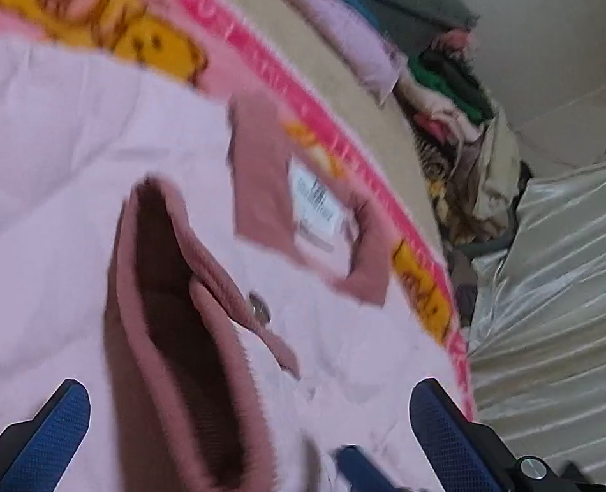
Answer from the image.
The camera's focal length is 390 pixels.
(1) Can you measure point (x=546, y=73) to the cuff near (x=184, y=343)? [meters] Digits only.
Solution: 2.76
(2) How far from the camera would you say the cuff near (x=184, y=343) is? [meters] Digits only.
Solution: 0.14
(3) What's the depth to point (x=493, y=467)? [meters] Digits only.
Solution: 0.07
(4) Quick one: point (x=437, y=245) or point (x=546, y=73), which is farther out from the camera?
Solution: point (x=546, y=73)
